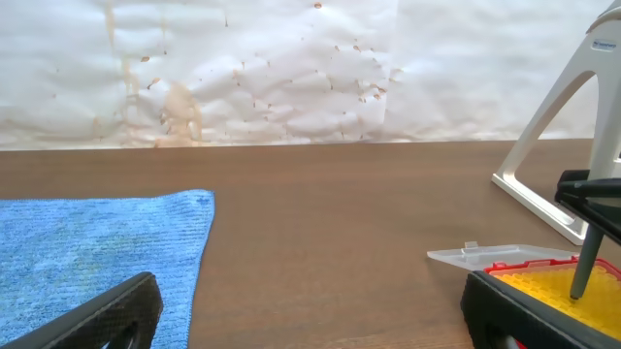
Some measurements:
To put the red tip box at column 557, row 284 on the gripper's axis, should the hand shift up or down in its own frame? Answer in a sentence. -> For pointing at the red tip box at column 557, row 284, the required vertical shift in the gripper frame is down.
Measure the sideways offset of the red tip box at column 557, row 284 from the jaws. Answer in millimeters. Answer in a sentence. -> Centering the tool tip on the red tip box at column 557, row 284 calls for a sideways translation of 205 mm right.
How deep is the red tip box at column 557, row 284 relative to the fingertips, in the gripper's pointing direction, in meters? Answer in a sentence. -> The approach-axis offset between the TCP and the red tip box at column 557, row 284 is 0.136 m.
